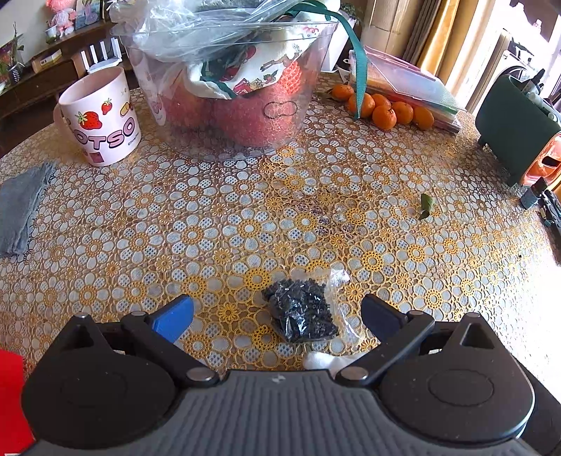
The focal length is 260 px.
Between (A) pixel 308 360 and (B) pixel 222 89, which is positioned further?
(B) pixel 222 89

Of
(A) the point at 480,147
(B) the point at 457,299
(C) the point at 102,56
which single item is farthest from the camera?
(C) the point at 102,56

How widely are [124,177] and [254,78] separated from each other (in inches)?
6.62

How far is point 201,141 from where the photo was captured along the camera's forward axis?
0.26m

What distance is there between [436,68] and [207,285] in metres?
1.63

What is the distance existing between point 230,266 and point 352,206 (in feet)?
0.41

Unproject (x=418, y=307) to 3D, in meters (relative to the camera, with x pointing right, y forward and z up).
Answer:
(0.119, 0.192, -0.061)

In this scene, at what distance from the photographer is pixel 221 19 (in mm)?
164

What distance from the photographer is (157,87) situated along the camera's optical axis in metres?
0.21

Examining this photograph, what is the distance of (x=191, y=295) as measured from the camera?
0.19 m

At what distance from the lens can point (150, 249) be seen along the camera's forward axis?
0.666ft

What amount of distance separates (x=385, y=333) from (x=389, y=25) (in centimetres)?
162.0

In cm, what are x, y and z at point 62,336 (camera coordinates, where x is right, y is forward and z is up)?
(-7.5, 6.3, -3.6)

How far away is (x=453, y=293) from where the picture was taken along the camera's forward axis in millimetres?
199

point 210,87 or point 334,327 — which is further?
point 210,87

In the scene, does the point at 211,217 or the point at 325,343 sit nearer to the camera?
the point at 325,343

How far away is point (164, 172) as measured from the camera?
24.9 cm

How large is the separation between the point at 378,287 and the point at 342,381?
157mm

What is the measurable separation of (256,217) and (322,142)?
0.13 m

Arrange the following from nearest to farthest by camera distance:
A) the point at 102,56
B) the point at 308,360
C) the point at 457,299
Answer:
the point at 308,360
the point at 457,299
the point at 102,56

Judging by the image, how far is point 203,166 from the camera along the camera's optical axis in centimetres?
25.6

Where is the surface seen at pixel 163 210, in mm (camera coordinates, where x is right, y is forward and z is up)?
(-105, 224, 22)

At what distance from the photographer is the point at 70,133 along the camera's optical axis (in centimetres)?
28.7
